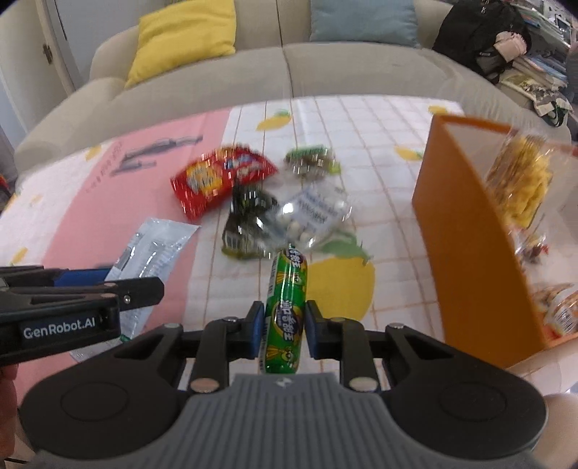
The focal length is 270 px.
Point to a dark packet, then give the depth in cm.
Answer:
(246, 224), 26.0 cm

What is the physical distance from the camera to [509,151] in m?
0.17

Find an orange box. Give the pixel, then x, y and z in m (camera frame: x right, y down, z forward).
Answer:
(469,231), at (0.131, -0.009, 0.161)

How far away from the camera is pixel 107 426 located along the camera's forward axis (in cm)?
3.6

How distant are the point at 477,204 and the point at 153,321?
287 millimetres

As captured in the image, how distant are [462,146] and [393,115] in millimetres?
251

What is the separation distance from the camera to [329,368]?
0.635ft

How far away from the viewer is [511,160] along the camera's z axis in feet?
0.55

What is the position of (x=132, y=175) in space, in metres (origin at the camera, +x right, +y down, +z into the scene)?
(-0.257, -0.114, 0.394)

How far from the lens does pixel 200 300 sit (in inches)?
9.55

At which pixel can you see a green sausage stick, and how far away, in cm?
(285, 307), 13.5 cm

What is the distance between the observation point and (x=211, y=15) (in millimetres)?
741

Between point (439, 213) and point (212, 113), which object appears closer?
point (439, 213)

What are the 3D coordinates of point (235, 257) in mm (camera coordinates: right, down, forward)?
(-50, 14, 270)

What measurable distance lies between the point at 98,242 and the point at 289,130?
33.7 centimetres

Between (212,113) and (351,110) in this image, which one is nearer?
(351,110)

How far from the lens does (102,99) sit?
2.675 feet

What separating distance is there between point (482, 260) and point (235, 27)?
1.12 m

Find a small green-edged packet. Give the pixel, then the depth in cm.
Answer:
(312, 162), 29.5 cm

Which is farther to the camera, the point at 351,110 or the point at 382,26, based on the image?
the point at 382,26

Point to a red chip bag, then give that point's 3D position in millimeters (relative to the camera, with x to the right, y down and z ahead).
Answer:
(220,178), at (-77, -78, 312)

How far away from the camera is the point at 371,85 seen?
0.53 metres
